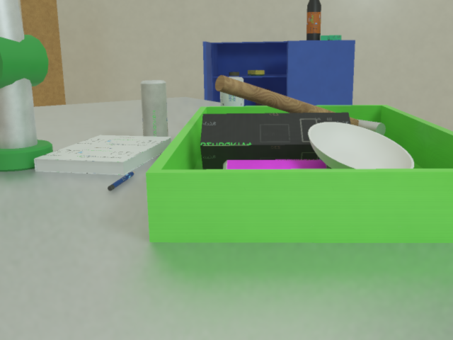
- Is it more than 40 centimeters from the camera to the book seen at <103, 155>? Format: JSON
- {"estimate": true}
- Report the depth value at the bowl seen at <356, 147>. Report lengths in centimetres. Format: JSON
- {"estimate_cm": 67.1}
- Which is more close to camera, the can seen at <154, 108> or the hammer seen at <281, 101>? Format: JSON
- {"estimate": "hammer"}
- Estimate the distance from the camera to pixel <21, 193>. Report lengths in centimetres. Format: JSON
- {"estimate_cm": 70.9}
- How far away from the viewer does pixel <346, 93> sit? Report lengths in centimetres. Format: JSON
- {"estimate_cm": 262.9}
- Find which of pixel <415, 6> and pixel <396, 242> lies farther from the camera. Format: JSON
- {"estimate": "pixel <415, 6>"}
- camera distance: pixel <25, 324> less than pixel <425, 166>? Format: JSON
- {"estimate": true}
